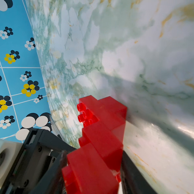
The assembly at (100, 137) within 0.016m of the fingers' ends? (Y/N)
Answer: N
